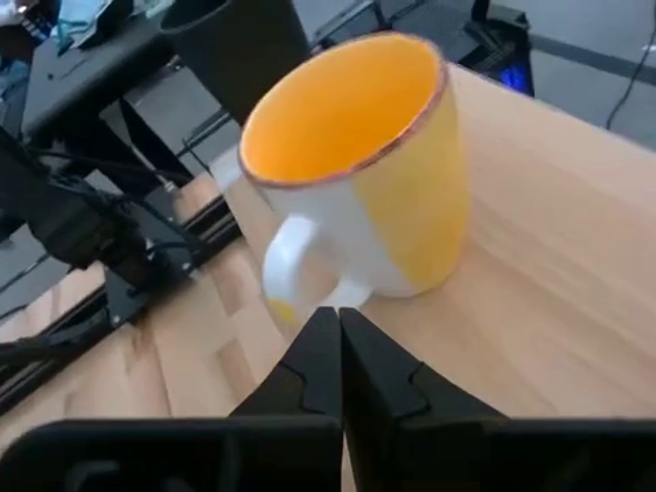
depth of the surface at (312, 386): 67 mm
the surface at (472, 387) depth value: 198 mm
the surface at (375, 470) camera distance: 74 mm
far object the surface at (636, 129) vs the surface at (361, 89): the surface at (636, 129)
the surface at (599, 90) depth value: 1608 mm
